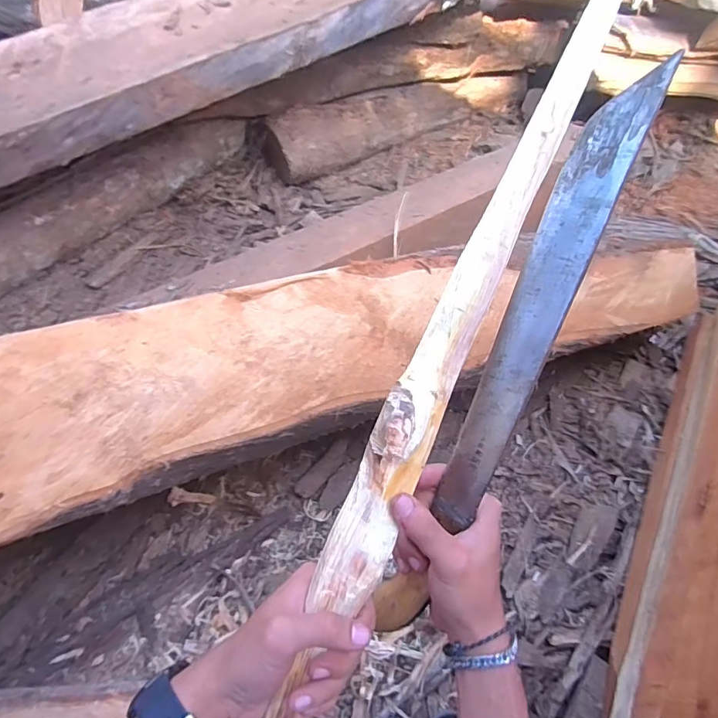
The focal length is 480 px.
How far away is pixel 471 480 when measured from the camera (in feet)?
1.119

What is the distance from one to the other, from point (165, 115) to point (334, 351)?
671mm

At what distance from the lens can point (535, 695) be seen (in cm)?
76.1

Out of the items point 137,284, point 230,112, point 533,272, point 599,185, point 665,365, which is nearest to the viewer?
point 599,185

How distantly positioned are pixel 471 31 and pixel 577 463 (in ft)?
4.387

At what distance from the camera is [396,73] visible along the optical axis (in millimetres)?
1564

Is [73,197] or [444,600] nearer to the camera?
[444,600]

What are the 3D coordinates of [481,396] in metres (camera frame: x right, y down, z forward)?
(0.088, 0.026, 0.340)

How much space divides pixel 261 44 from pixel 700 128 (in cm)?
164.8

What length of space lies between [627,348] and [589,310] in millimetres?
264

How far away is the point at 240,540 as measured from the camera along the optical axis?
0.908 m

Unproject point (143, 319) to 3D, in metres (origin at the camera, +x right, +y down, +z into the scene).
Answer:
(-0.326, -0.060, 0.744)

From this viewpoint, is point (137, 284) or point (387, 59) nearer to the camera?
point (137, 284)

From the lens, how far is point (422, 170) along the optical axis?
1596mm

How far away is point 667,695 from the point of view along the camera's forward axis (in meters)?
0.572

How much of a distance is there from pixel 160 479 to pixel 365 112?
1.313m

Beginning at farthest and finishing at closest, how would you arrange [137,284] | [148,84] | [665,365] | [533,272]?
[137,284] → [665,365] → [148,84] → [533,272]

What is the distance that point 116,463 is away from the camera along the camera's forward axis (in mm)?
713

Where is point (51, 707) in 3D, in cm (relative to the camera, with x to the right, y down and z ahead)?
(-37.3, 42.4, 59.7)

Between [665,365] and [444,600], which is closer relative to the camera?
[444,600]

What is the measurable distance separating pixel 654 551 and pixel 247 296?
800mm

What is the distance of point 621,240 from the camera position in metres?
1.070

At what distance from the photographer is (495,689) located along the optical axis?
1.011 feet
